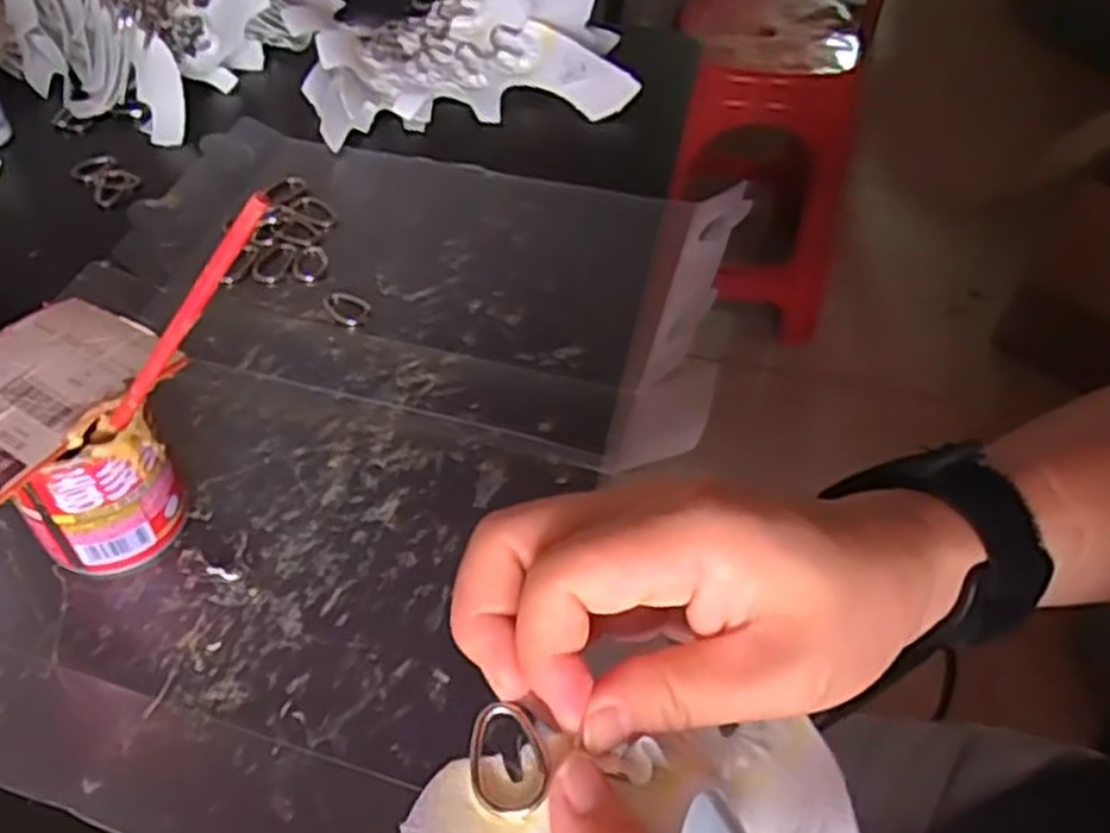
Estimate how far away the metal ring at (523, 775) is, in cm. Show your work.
Endpoints: (509, 702), (509, 819)
Physical size ≈ 2.9 cm
Size in the image = 819 - 702 = 117 px
Focal length ≈ 890 px
Distance from the camera = focal length · physical size / size in the image = 890 · 2.9 / 117 = 22.1 cm
